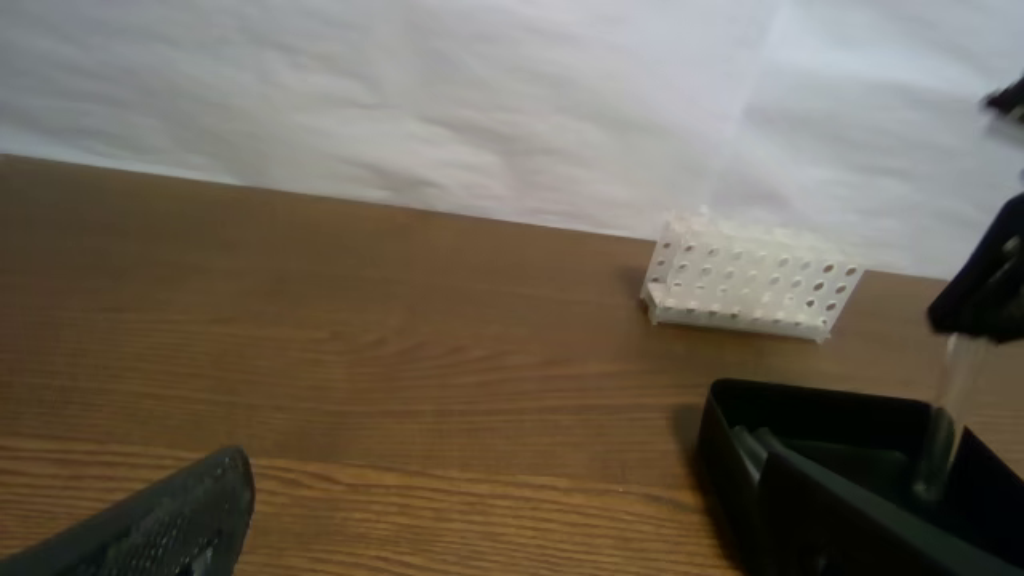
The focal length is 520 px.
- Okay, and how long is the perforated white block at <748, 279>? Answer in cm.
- About 18.7 cm.
